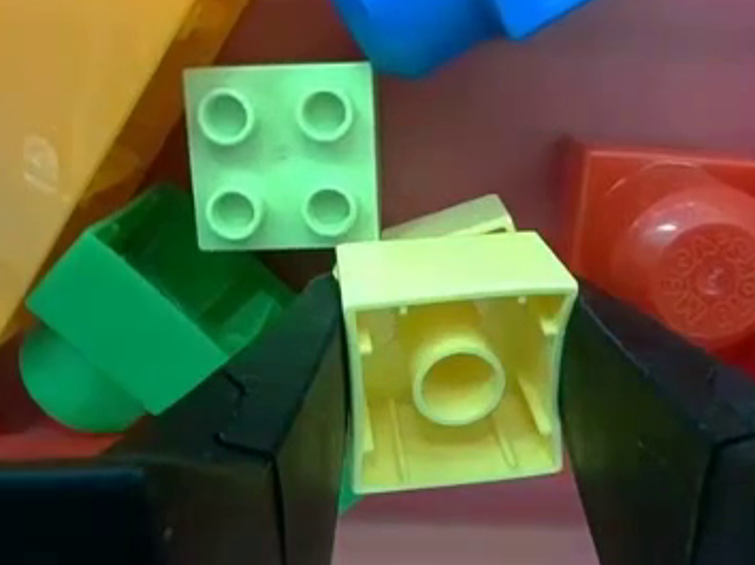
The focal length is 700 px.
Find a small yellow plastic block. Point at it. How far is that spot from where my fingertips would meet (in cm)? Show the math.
Where the fingertips would meet: pixel (460, 319), depth ≈ 10.9 cm
Small yellow plastic block: pixel (468, 404), depth ≈ 9.9 cm
Forward = object depth − fingertip depth = 9.9 − 10.9 = -1.0 cm
Right of the fingertips ≈ 0.0 cm
Down from the fingertips ≈ 1.0 cm
Distance = √(forward² + right² + down²) = √((-1.0)² + 0.0² + 1.0²) = 1.4 cm
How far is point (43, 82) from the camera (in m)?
0.10
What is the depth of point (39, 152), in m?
0.10
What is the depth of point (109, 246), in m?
0.11
